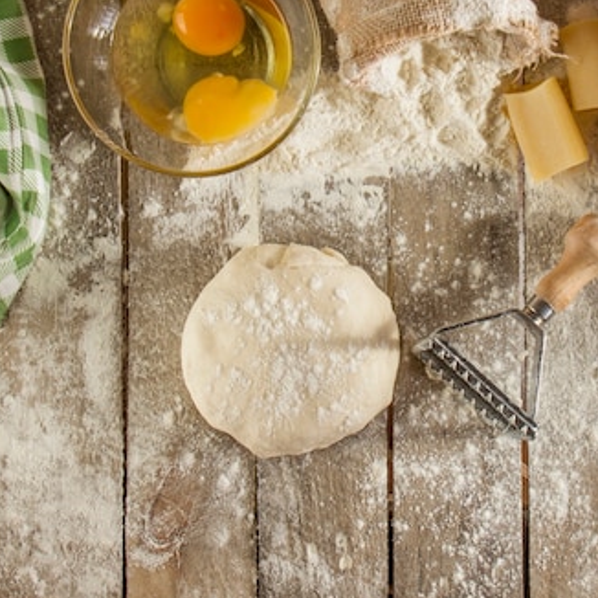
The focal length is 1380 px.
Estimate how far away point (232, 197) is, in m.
0.793
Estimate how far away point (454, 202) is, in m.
0.792
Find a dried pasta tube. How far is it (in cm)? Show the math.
Pixel: (545, 129)
Endpoints: (531, 87), (560, 169)
Size in pixels = √((560 - 531)² + (169 - 87)²) = 87 px
Real size ≈ 4.9 cm
Distance from the camera = focal length · real size / size in pixels = 1380 · 4.9 / 87 = 77.7 cm
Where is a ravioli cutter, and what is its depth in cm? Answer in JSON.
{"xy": [520, 332], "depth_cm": 79.1}
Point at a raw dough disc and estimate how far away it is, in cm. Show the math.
Pixel: (290, 349)
Endpoints: (182, 362), (398, 336)
Size in pixels = √((398 - 182)² + (362 - 336)²) = 218 px
Real size ≈ 12.1 cm
Distance from the camera = focal length · real size / size in pixels = 1380 · 12.1 / 218 = 76.6 cm
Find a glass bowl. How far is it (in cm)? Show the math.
Pixel: (162, 65)
Endpoints: (65, 37), (318, 59)
Size in pixels = √((318 - 65)² + (59 - 37)²) = 254 px
Real size ≈ 14.1 cm
Distance from the camera = focal length · real size / size in pixels = 1380 · 14.1 / 254 = 76.6 cm
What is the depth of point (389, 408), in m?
0.793
